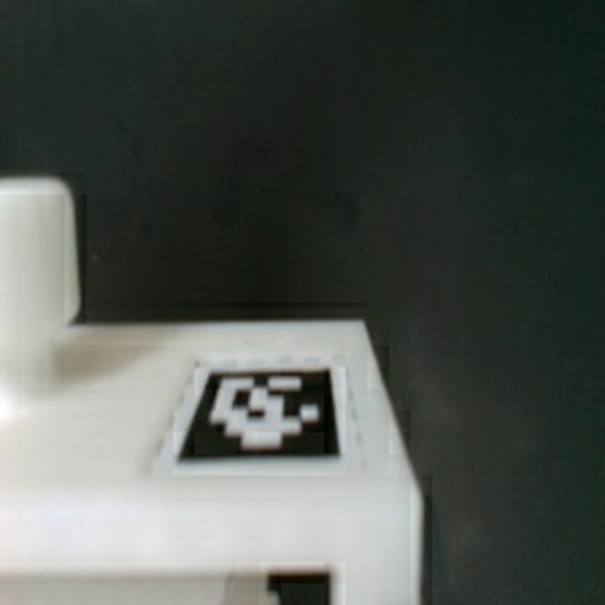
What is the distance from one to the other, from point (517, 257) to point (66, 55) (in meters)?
0.136

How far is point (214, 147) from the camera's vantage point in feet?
0.409

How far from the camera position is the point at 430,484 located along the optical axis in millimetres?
144

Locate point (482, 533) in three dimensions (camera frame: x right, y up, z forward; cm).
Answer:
(6.0, -4.6, 14.7)

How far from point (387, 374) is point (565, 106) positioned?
0.220 ft

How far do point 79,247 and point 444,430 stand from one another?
119mm

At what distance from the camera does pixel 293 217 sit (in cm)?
12.8

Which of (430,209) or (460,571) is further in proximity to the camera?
(460,571)

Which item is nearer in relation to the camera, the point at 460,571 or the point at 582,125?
the point at 582,125

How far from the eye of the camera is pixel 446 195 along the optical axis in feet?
0.417

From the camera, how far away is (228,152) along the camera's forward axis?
12.5cm

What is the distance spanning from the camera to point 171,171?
0.126 metres

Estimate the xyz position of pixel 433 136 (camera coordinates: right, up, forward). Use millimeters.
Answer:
(37, 26, 124)

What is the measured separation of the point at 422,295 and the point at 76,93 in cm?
10.7

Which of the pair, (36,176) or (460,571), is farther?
(460,571)

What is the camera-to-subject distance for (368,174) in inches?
4.96

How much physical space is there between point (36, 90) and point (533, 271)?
0.150 metres

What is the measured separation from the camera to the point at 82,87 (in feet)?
0.400

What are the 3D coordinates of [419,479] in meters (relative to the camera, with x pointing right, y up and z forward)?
(0.038, -0.034, 0.144)

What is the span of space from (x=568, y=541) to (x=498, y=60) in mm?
96

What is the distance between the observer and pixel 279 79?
0.121 m
